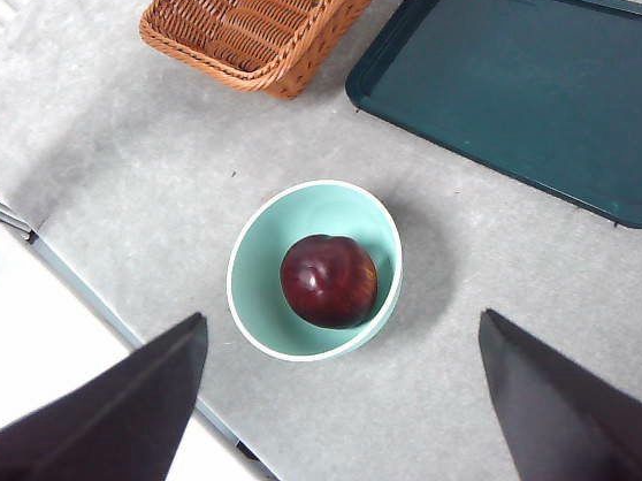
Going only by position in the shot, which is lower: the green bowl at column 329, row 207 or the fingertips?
the fingertips

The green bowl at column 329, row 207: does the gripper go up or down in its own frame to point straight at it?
down

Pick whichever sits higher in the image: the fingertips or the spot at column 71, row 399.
the fingertips

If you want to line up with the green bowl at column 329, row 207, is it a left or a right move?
left

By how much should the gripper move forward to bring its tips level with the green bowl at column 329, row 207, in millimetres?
245

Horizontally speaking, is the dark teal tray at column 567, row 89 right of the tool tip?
yes

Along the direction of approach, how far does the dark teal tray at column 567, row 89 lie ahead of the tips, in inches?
10.9

